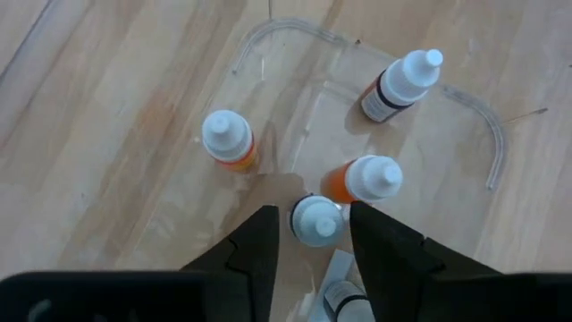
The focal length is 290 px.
The gap from the gripper tips to the small bottle at pixel (398, 88) is around 2.2 inches.
